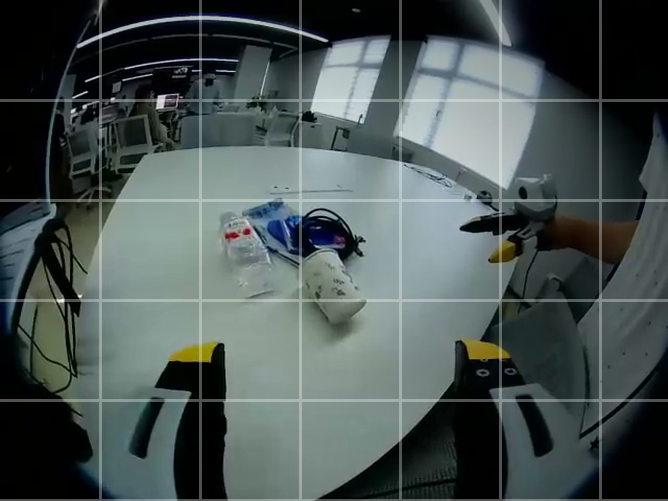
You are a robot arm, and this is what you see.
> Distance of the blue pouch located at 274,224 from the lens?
Close to 418 mm.
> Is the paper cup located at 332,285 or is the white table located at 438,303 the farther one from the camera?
That would be the white table.
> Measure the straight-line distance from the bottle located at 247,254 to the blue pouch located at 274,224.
About 144 mm.
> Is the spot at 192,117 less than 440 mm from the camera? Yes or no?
no
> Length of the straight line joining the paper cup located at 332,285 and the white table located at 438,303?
Best guess: 229 mm.
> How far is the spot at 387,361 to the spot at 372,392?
Around 51 mm.
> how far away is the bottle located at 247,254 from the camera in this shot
Roughly 284 mm.
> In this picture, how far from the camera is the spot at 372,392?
213 mm.
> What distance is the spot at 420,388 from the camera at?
It's roughly 226 mm from the lens.
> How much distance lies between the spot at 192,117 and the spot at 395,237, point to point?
They're about 1136 mm apart.
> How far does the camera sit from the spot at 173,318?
It's roughly 209 mm from the lens.
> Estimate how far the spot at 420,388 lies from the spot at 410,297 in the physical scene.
roughly 170 mm
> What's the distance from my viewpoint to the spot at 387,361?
253 mm, roughly.
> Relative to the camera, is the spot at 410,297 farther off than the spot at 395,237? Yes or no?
no
